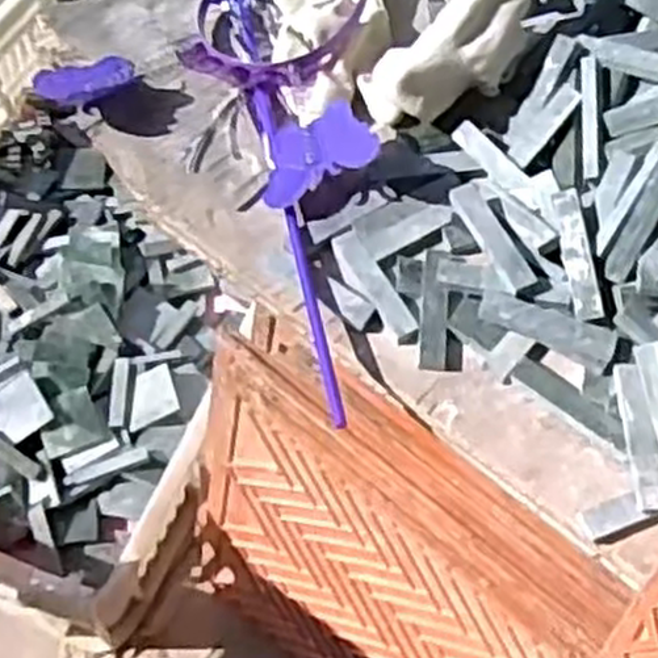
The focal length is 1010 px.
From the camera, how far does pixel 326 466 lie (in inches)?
25.79

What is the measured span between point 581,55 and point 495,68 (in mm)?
44

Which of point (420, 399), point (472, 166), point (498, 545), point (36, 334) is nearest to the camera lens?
point (420, 399)

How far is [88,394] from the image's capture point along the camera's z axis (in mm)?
893

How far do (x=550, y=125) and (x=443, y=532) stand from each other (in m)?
0.259

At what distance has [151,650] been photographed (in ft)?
2.884

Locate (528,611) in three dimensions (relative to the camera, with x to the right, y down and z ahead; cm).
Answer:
(11.5, 16.1, 60.1)

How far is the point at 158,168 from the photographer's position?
20.37 inches

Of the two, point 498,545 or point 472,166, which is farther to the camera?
point 498,545

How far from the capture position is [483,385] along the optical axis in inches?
18.54

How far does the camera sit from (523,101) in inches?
20.49

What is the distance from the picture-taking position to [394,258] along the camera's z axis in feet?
1.629

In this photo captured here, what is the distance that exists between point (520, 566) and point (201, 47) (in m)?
0.351

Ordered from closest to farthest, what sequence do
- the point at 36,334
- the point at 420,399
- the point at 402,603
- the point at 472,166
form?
the point at 420,399
the point at 472,166
the point at 402,603
the point at 36,334

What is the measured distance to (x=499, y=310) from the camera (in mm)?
469

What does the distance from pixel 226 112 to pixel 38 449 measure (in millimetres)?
437

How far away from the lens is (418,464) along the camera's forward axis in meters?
0.636

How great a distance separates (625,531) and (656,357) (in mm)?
75

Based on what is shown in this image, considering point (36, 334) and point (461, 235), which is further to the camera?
point (36, 334)

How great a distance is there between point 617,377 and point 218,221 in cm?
20.8

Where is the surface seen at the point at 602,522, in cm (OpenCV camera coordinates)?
(11.6, 8.1, 43.6)

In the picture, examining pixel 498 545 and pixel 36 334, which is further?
pixel 36 334

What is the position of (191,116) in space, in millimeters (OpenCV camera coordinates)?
(-74, -114, 532)
